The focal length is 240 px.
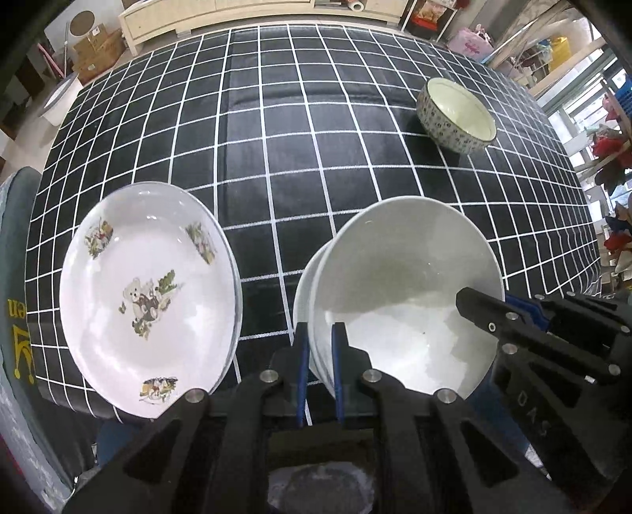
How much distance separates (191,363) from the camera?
0.17 meters

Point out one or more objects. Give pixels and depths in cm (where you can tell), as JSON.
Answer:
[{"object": "tabletop", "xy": [276, 131], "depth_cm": 22.9}, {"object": "long cream cabinet", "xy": [221, 12]}]

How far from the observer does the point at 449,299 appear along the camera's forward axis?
0.16 m

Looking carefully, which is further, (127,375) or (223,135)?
(223,135)

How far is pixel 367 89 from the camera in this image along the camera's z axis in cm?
26.0

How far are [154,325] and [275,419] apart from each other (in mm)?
172

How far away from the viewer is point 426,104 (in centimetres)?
20.8

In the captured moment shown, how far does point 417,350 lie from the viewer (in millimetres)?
157

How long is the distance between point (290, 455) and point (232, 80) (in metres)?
0.43

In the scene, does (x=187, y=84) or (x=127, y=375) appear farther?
(x=187, y=84)

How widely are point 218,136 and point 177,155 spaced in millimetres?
49

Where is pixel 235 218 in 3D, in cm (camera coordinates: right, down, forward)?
(-7.6, -4.3, 20.8)

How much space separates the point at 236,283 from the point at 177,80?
12.62 inches

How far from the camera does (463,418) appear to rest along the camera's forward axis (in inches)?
2.07

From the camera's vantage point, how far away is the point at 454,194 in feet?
0.81

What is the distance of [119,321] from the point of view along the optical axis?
16.7 centimetres

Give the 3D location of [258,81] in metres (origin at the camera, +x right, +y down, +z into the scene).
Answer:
(-0.079, -0.237, 0.241)
